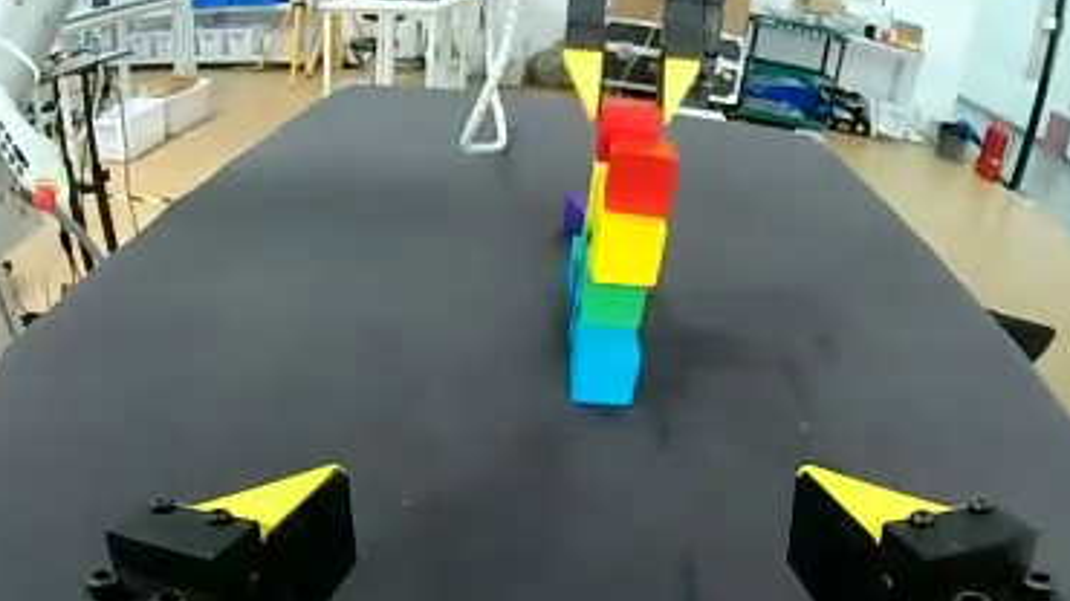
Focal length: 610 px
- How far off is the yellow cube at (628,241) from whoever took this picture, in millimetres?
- 277 mm
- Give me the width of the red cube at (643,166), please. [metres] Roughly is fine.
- 0.03 m
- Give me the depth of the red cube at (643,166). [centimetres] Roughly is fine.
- 27 cm
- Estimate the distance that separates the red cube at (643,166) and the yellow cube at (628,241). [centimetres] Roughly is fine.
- 3 cm
